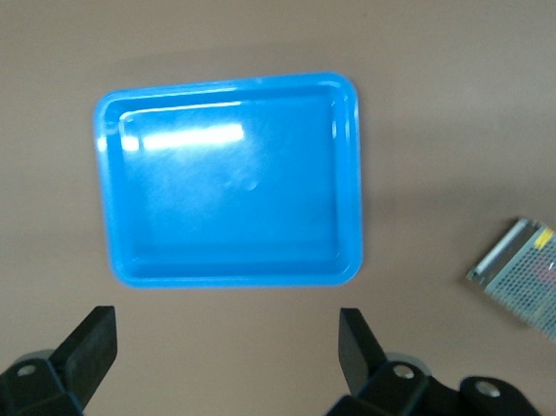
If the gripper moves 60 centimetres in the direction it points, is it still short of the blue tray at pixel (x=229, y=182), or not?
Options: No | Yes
No
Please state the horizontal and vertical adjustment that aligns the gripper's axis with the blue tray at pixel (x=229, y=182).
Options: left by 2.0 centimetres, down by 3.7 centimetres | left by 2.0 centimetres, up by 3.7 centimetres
left by 2.0 centimetres, up by 3.7 centimetres
